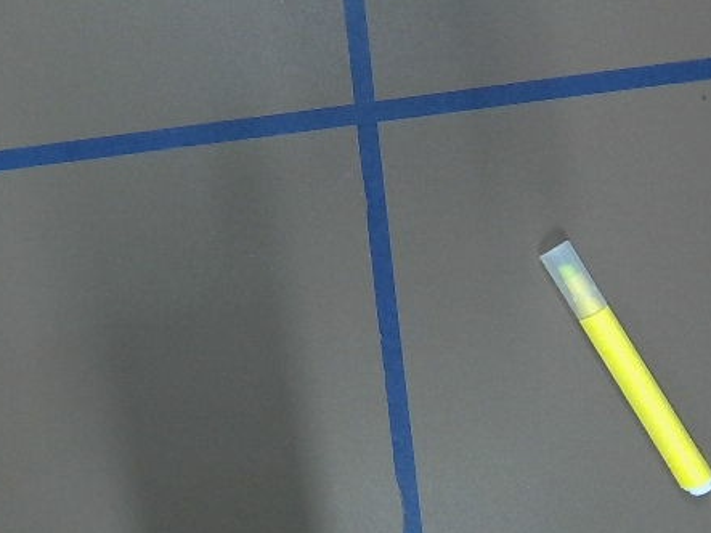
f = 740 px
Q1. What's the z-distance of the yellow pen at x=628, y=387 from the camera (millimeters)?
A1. 345 mm or so.

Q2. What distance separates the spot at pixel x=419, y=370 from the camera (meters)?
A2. 0.359 m from the camera.

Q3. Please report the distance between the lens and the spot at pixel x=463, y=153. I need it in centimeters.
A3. 36.1 cm from the camera.

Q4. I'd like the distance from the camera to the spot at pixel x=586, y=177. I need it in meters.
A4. 0.357 m.

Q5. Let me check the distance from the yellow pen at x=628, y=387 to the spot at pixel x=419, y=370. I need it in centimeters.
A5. Roughly 9.9 cm in a straight line.

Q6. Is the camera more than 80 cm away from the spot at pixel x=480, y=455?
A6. No

